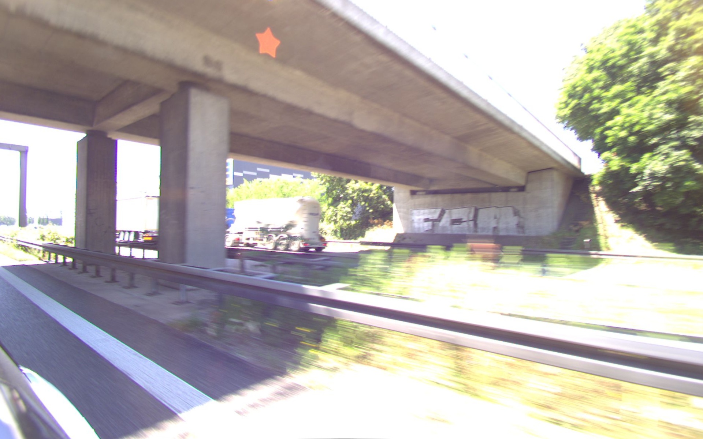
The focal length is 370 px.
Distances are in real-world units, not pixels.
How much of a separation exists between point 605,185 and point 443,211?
11265 mm

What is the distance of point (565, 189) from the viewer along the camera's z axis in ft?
93.0

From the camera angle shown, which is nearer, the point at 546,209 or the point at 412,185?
the point at 546,209

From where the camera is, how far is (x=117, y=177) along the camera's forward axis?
554 inches

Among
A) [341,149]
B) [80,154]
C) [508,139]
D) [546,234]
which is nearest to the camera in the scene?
[80,154]

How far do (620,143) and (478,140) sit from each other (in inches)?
422

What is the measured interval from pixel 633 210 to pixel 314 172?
22.0 m

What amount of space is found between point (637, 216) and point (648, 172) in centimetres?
588

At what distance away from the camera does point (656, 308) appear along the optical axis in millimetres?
3157

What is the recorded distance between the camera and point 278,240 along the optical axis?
617 centimetres

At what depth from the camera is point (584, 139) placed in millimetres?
30063

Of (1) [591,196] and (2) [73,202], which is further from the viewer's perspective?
(1) [591,196]

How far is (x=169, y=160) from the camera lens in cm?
855

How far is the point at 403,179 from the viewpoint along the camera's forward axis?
28961 millimetres

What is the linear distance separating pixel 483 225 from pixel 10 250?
96.3 feet

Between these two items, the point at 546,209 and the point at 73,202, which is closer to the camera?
the point at 73,202

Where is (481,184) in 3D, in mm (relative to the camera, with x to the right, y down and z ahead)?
(10764, -2575, 29102)

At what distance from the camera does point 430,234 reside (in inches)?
1249

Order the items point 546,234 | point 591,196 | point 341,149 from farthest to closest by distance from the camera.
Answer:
point 591,196 > point 546,234 > point 341,149

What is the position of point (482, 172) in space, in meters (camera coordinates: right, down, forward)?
(7.98, -2.62, 21.30)

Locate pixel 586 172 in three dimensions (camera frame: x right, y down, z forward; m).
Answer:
(20.18, -3.77, 30.70)

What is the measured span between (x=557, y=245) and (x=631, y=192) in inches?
214

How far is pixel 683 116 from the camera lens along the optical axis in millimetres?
20119
